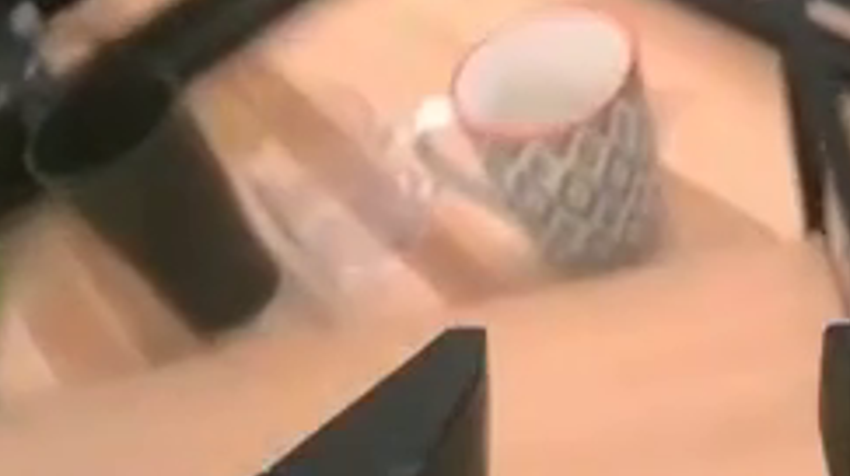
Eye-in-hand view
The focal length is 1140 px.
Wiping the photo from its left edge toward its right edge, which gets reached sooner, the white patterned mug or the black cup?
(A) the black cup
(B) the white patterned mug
A
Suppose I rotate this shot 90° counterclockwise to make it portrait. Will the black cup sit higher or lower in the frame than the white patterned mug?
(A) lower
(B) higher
A
